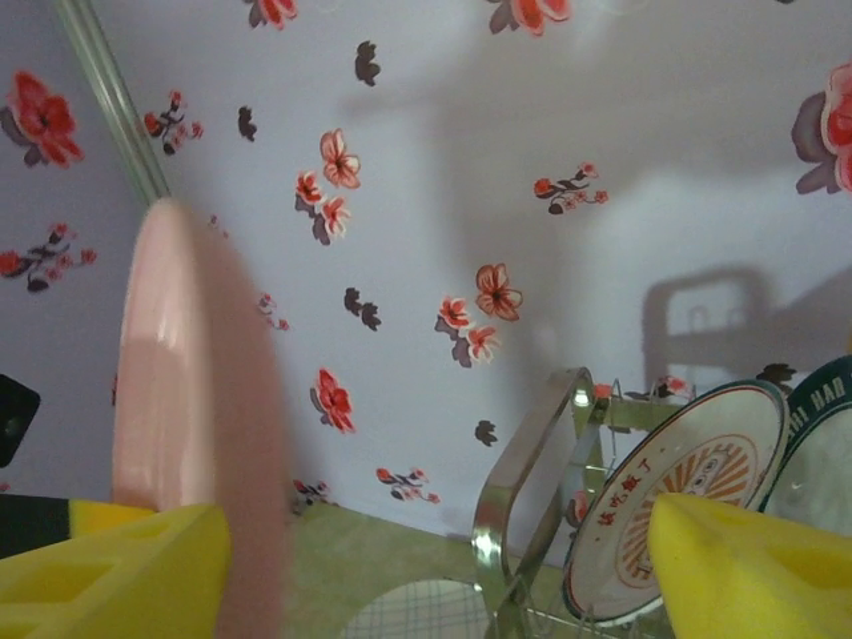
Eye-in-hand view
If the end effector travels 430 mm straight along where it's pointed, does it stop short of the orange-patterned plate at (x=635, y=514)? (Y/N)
N.
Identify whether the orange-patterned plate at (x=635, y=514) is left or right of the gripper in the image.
right
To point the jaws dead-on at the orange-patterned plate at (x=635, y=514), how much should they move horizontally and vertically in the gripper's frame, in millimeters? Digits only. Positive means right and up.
140, -198
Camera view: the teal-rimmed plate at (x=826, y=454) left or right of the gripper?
right
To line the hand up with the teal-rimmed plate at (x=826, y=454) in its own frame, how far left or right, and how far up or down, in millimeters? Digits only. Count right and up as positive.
224, -120
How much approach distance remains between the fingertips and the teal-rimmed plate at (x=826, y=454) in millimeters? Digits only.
164
